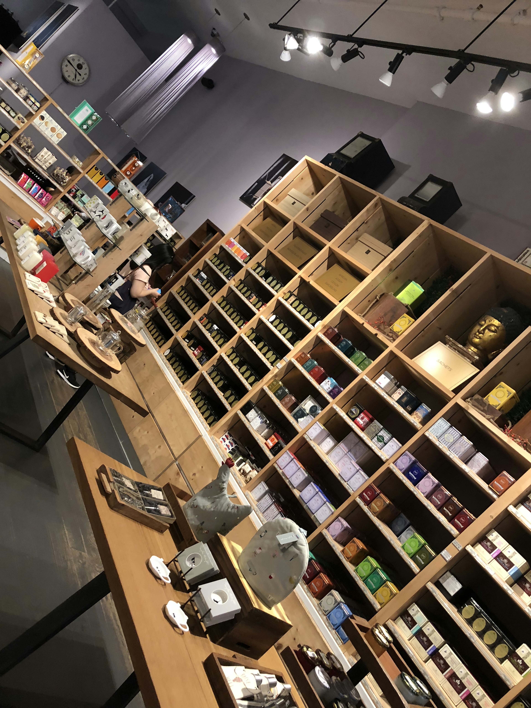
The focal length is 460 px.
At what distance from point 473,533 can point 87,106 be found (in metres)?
7.51

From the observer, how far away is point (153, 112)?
332 inches

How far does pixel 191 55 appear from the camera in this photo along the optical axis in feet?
28.5

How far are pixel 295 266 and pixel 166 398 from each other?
164 cm

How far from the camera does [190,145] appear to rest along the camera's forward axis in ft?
26.6

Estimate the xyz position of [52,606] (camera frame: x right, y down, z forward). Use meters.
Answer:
(-1.11, 1.32, 2.39)

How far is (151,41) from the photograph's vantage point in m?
9.42

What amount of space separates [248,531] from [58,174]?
4.92 m

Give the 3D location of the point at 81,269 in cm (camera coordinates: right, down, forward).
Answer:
(-176, -81, 439)

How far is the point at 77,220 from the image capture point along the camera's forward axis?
209 inches

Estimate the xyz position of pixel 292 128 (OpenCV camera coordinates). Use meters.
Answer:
(0.40, -3.25, 6.63)

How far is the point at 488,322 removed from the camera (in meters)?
3.00

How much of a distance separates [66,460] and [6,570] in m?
1.04

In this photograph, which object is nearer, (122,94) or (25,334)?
(25,334)

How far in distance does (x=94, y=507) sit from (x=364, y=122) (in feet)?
17.8

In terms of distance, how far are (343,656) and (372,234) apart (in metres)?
3.14

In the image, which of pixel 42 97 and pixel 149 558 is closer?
pixel 149 558

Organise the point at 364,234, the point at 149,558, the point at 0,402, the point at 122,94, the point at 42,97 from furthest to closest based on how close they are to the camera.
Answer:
the point at 122,94
the point at 42,97
the point at 364,234
the point at 0,402
the point at 149,558

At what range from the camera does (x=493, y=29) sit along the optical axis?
138 inches

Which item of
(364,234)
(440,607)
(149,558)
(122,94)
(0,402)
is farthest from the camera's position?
(122,94)

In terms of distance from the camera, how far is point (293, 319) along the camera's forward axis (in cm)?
430

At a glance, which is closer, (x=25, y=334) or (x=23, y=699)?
(x=23, y=699)

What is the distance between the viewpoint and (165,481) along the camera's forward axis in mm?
3756
